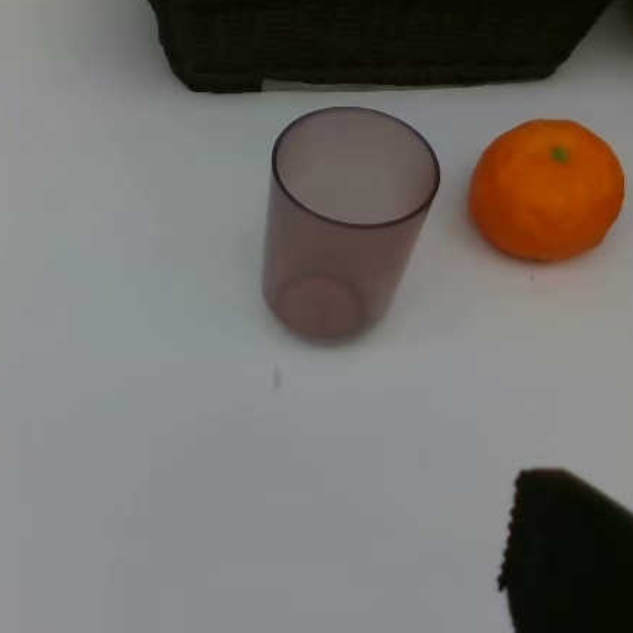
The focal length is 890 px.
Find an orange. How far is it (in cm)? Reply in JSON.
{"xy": [547, 190], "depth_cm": 43.1}
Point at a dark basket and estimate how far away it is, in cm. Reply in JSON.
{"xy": [372, 34], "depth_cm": 49.0}
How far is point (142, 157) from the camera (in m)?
0.500
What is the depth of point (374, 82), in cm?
52.2
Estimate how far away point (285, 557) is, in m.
0.372
